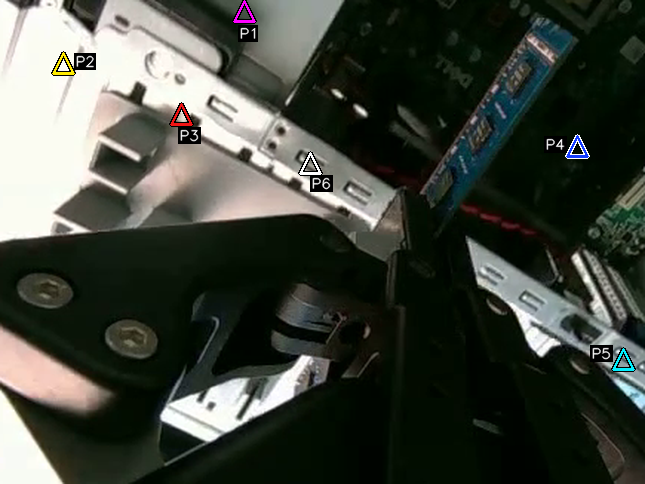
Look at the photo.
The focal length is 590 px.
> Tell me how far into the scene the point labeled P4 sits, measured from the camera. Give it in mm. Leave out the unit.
367
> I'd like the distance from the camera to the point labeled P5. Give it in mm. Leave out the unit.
252
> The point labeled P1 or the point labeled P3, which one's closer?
point labeled P1
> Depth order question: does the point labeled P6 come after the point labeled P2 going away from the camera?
No
